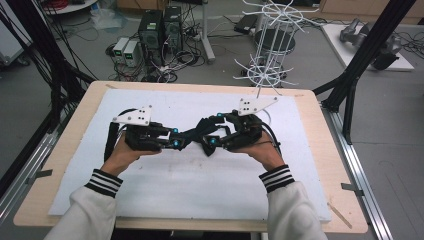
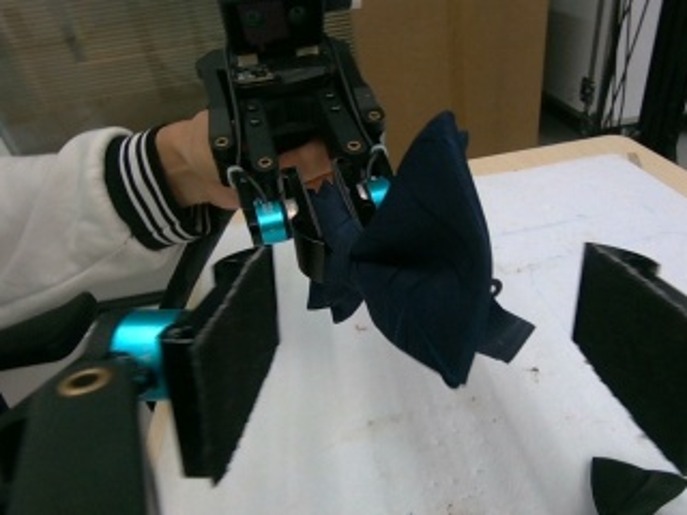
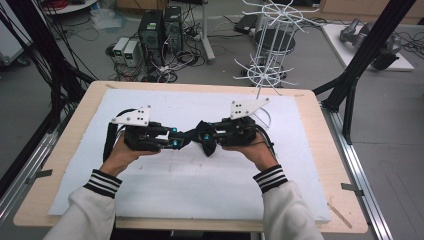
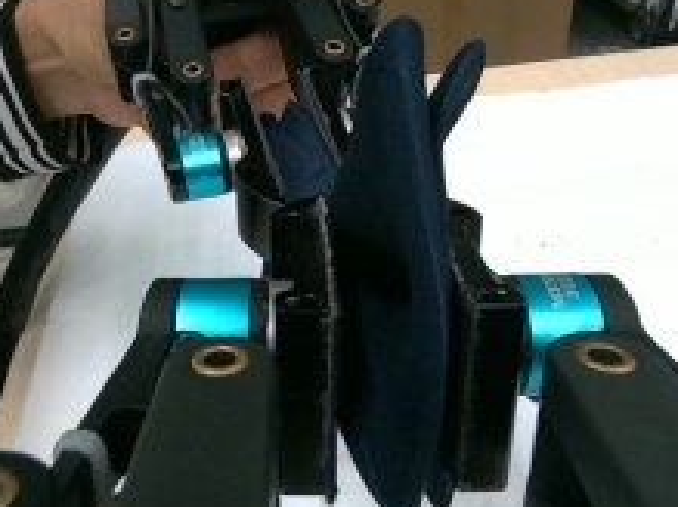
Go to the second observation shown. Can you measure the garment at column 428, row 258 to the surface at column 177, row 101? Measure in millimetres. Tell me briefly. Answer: Around 2109 millimetres.
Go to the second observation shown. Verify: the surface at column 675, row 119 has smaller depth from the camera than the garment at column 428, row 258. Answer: no
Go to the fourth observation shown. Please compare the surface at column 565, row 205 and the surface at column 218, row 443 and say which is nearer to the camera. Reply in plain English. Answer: The surface at column 218, row 443, by the look of it.
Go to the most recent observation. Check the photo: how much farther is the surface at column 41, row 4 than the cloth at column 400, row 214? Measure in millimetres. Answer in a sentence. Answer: My estimate is 175 millimetres.
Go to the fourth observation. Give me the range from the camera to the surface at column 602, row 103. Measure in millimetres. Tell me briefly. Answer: Maybe 543 millimetres.
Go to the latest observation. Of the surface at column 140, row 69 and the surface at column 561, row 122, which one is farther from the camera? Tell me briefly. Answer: The surface at column 561, row 122, by depth.
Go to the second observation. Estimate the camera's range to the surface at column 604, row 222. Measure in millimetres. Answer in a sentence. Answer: It's roughly 447 millimetres from the lens.
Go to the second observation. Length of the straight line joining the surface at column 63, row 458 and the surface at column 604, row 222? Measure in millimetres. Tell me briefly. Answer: Estimated: 494 millimetres.
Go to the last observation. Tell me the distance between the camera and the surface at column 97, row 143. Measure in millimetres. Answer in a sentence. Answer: The camera is 299 millimetres from the surface at column 97, row 143.
